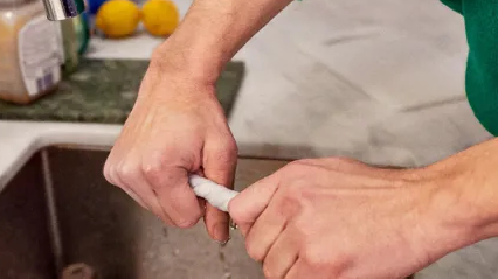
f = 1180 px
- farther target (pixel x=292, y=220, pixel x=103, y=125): pixel x=103, y=125
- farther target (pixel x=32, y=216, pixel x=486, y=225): pixel x=32, y=216
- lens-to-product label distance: 1.29 meters
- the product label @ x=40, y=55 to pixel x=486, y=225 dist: 0.60 meters
